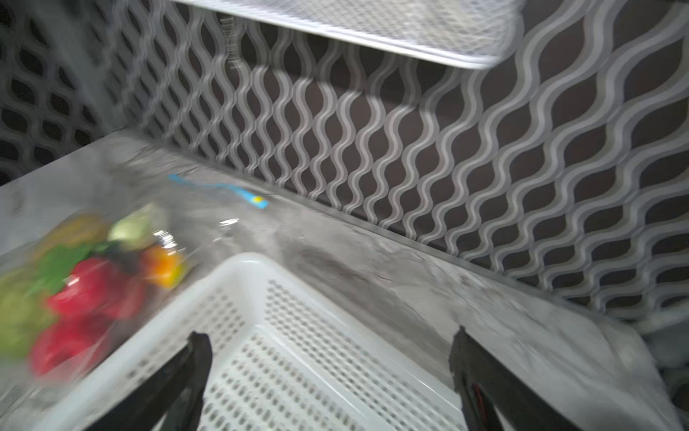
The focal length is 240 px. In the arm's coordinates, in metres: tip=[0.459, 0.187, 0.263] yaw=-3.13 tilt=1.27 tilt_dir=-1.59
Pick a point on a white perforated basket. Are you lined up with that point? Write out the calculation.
White perforated basket: at (305, 370)
Where the gripper would land, going straight down: (307, 429)
Error right in the picture ≈ -0.006 m
Error up in the picture ≈ 0.052 m
Picture right, in the arm's axes = (cos(yaw), sin(yaw)) = (cos(-3.13), sin(-3.13)) = (-1.000, -0.012)
Picture up, in the arm's axes = (-sin(yaw), cos(yaw)) = (0.012, -1.000)
Move = error right × picture right + error up × picture up = -0.006 × (-1.000, -0.012) + 0.052 × (0.012, -1.000) = (0.007, -0.052) m
New position = tip + move = (0.459, 0.187) + (0.007, -0.052) = (0.466, 0.135) m
Distance to move = √(0.007² + (-0.052)²) = 0.052 m
Lined up (within 0.02 m)? 0.052 ≥ 0.02, so no
